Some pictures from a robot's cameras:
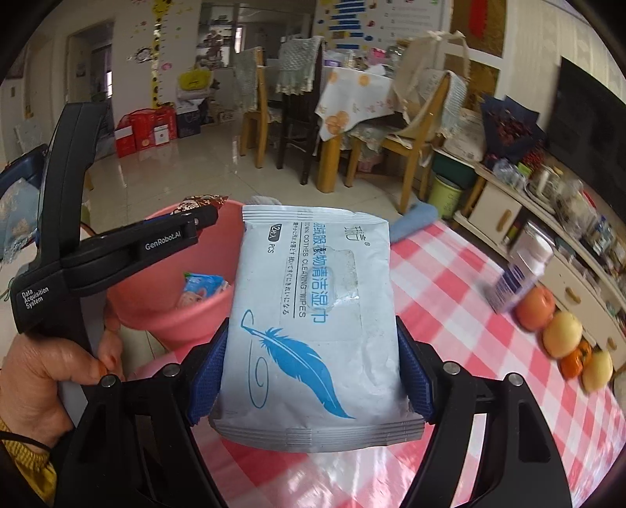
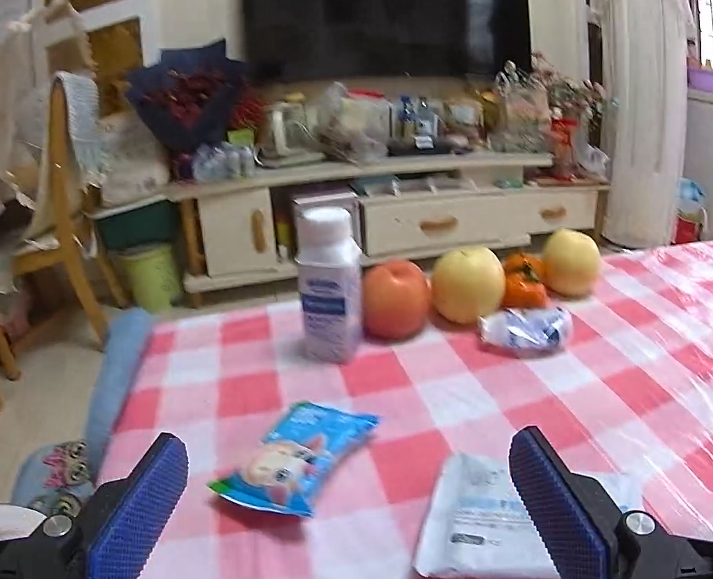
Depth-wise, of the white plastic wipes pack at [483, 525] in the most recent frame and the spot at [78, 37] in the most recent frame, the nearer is the white plastic wipes pack at [483, 525] in the most recent frame.
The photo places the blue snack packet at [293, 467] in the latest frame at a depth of 23.6cm.
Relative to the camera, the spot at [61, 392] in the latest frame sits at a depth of 106.0cm.
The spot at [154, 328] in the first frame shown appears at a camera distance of 18.2cm.
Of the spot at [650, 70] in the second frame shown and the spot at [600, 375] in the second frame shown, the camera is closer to the spot at [600, 375] in the second frame shown.
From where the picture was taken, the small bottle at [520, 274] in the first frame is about 25.5cm away.
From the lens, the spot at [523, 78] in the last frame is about 155.9cm away.
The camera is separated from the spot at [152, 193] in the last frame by 134.0cm.
